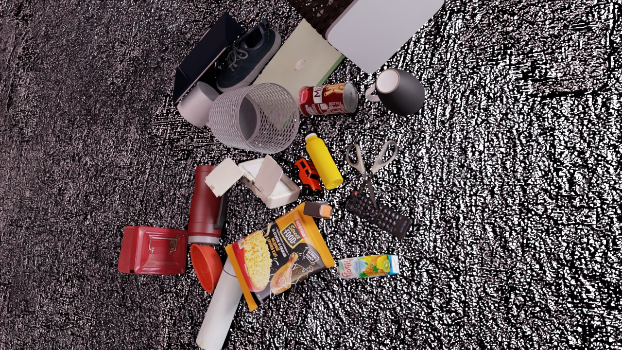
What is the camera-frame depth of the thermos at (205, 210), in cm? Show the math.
Opposite edges: (213, 165), (203, 244)
Actual size parallel to the image plane ~ 20.6 cm
Size in pixels = sqrt((213 - 203)**2 + (244 - 165)**2) = 80 px
Focal length ~ 450 px
Distance = focal length * actual size / size in pixels = 450 * 20.6 / 80 = 115.9 cm
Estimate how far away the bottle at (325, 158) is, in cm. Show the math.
Opposite edges: (309, 133), (336, 187)
Actual size parallel to the image plane ~ 13.7 cm
Size in pixels = sqrt((336 - 309)**2 + (187 - 133)**2) = 60 px
Distance = focal length * actual size / size in pixels = 450 * 13.7 / 60 = 102.8 cm
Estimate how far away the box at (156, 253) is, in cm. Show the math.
Opposite edges: (120, 250), (187, 250)
Actual size parallel to the image plane ~ 17.7 cm
Size in pixels = 187 - 120 = 67 px
Distance = focal length * actual size / size in pixels = 450 * 17.7 / 67 = 118.9 cm
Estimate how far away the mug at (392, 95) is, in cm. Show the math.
Opposite edges: (375, 79), (423, 104)
Actual size parallel to the image plane ~ 10.9 cm
Size in pixels = sqrt((423 - 375)**2 + (104 - 79)**2) = 54 px
Distance = focal length * actual size / size in pixels = 450 * 10.9 / 54 = 90.8 cm
